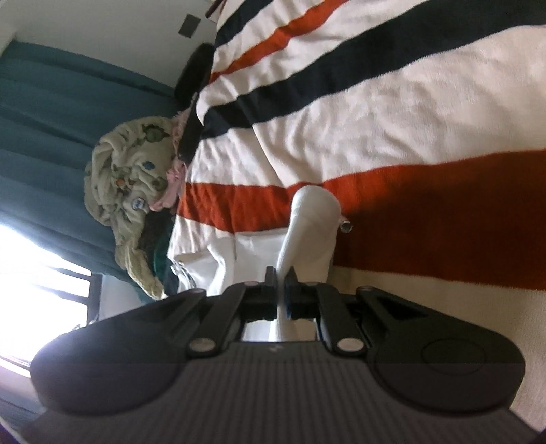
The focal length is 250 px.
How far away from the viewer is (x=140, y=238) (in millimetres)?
1201

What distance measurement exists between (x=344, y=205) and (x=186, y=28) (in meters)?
1.44

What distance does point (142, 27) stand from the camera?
3.425 feet

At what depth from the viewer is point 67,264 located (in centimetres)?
131.8

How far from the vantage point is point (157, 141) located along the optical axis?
3.840 ft

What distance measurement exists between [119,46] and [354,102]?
176.7cm

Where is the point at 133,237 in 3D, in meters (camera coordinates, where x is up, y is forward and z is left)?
(-0.146, 1.209, 0.767)

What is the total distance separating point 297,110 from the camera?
337mm

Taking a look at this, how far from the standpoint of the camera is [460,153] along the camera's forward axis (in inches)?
5.88

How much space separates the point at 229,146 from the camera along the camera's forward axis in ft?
1.60

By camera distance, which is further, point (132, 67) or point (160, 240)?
point (132, 67)

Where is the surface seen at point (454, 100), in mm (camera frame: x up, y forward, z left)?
(89, 155, -143)

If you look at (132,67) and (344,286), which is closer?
(344,286)

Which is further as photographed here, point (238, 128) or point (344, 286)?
point (238, 128)

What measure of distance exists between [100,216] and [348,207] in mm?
1573

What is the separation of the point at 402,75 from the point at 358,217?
0.483 feet

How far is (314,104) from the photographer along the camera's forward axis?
306 mm

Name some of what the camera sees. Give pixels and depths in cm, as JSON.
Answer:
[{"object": "striped bed", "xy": [392, 102], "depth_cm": 20.9}]
